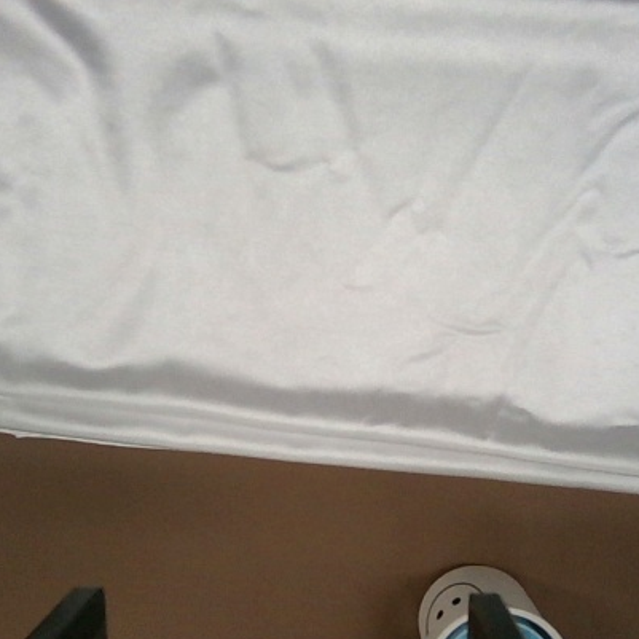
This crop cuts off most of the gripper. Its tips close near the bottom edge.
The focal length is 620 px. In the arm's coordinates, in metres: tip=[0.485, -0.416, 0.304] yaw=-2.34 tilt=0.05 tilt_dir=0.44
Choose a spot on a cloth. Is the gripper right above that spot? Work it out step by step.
Cloth: at (504, 238)
Spot straight below the gripper: (332, 442)
Gap right in the image ≈ 0.128 m
Gap up in the image ≈ 0.148 m
Image right, in the arm's axes = (cos(yaw), sin(yaw)) = (cos(-2.34), sin(-2.34)) = (-0.696, -0.718)
Image up, in the arm's axes = (-sin(yaw), cos(yaw)) = (0.718, -0.696)
Move = gap right × image right + gap up × image up = 0.128 × (-0.696, -0.718) + 0.148 × (0.718, -0.696) = (0.017, -0.195) m
New position = tip + move = (0.485, -0.416) + (0.017, -0.195) = (0.502, -0.611) m
Distance to move = √(0.017² + (-0.195)²) = 0.196 m
Lined up (within 0.02 m)? 0.196 ≥ 0.02, so no
